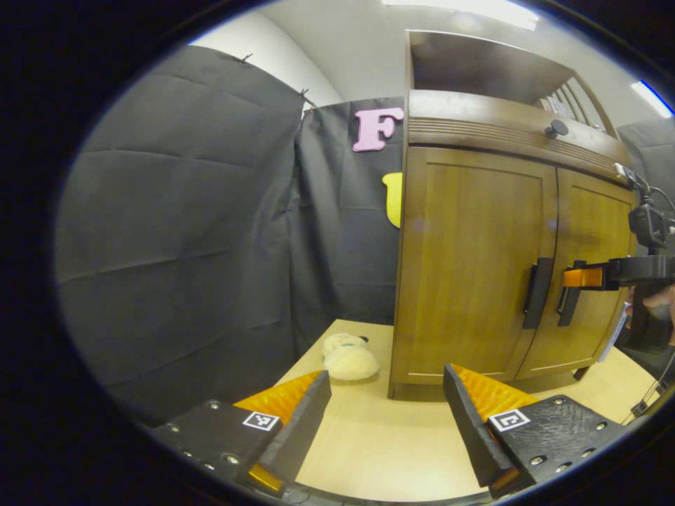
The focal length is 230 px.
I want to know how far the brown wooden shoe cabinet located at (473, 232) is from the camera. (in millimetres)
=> 265 mm
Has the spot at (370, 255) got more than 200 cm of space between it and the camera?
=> No
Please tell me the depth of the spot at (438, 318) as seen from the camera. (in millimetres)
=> 301 mm
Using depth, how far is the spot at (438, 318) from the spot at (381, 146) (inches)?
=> 36.2 in
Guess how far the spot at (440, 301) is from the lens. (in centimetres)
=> 29.5 cm
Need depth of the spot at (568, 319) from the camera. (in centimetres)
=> 19.9 cm
